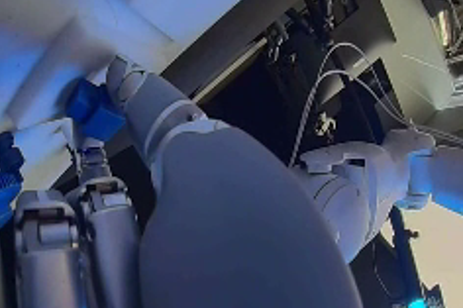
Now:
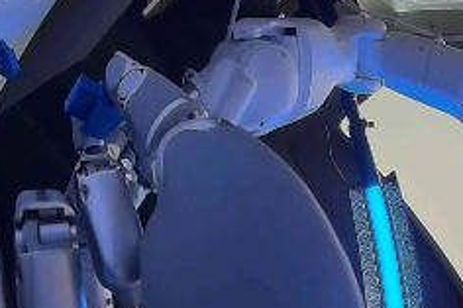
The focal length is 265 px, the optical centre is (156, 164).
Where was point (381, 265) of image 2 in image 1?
out of view
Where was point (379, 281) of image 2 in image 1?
out of view
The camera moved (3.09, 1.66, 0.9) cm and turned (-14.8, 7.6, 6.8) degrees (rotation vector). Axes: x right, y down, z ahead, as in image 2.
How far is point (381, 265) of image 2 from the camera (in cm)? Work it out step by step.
Match in image 1: out of view, so can't triangulate
Depth by eye ~ 45.8 cm
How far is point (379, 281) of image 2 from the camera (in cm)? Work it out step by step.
Match in image 1: out of view, so can't triangulate
Depth by eye ~ 45.0 cm
